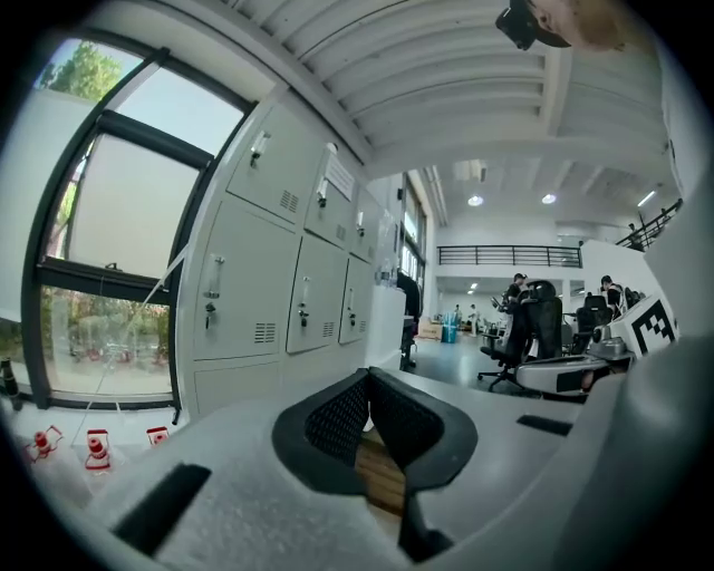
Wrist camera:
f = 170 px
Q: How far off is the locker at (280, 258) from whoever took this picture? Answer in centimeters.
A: 52.1 centimeters
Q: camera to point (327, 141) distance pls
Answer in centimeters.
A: 123.5 centimeters
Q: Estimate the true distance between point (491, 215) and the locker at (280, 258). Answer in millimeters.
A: 7103 millimeters
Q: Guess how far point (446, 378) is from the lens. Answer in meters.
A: 1.804 meters
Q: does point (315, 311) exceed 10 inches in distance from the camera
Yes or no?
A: yes
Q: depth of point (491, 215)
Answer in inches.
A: 195.4 inches
